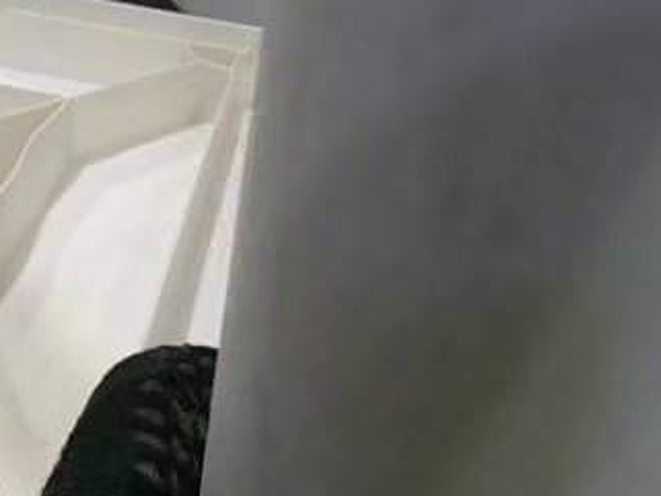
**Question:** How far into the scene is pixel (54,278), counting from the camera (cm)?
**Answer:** 27.8 centimeters.

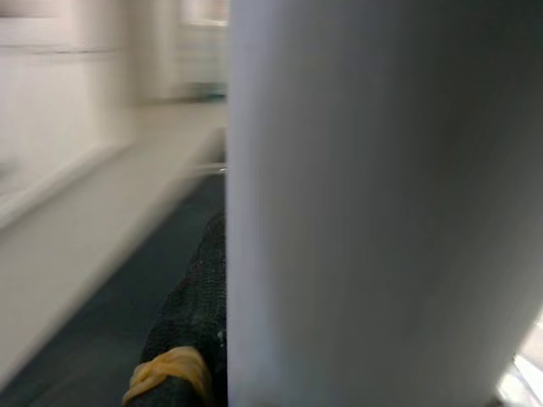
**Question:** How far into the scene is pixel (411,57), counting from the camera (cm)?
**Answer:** 4.2 centimeters.

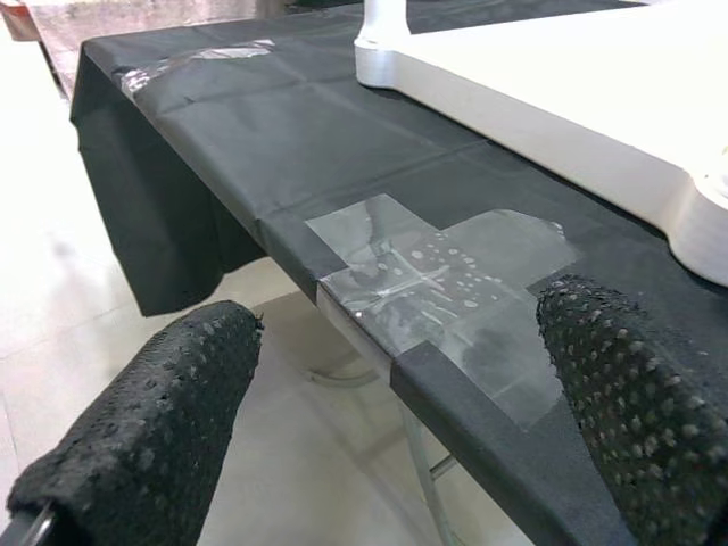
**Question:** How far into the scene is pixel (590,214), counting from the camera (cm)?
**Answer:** 25.0 centimeters.

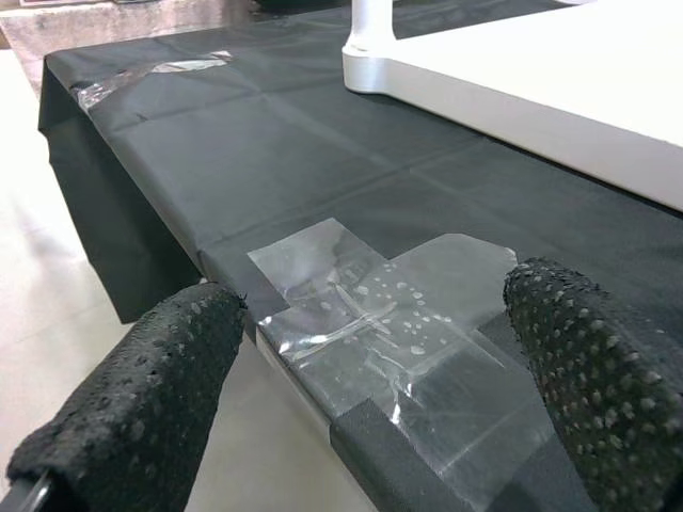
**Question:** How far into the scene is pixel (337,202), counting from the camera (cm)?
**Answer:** 22.8 centimeters.

